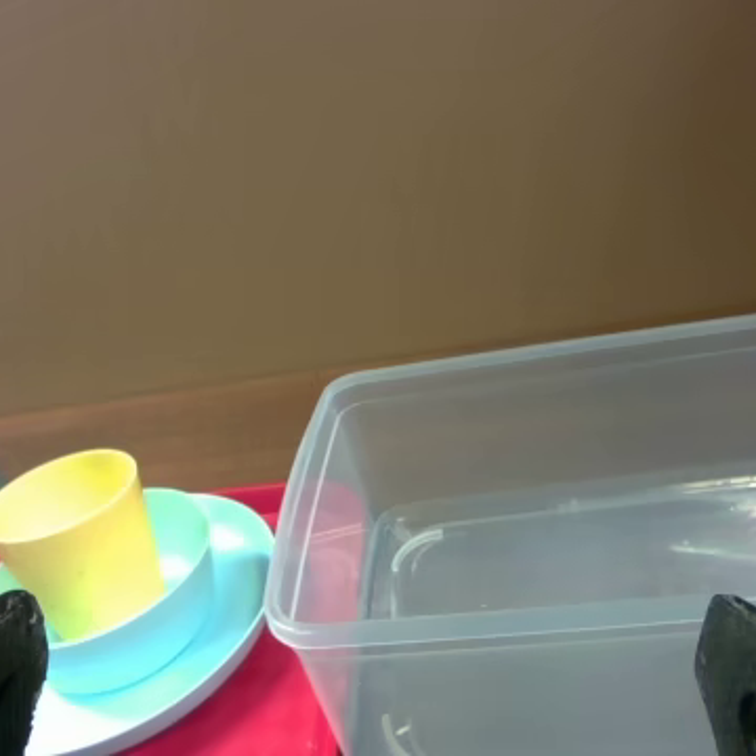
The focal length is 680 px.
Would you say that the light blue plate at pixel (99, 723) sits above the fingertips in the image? No.
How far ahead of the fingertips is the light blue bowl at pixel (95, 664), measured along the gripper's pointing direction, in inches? Approx. 6.2 inches.
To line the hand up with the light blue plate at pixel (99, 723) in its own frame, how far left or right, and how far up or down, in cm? Move the gripper 12.6 centimeters to the left and 20.4 centimeters down.
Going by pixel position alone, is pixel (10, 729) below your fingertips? Yes.
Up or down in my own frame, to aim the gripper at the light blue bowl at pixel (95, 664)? For pointing at the light blue bowl at pixel (95, 664), the required vertical shift in the end effector's frame is down.
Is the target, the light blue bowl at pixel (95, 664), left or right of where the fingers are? Left, no doubt.
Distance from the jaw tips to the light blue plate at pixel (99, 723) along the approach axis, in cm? The light blue plate at pixel (99, 723): 14.5 centimeters.
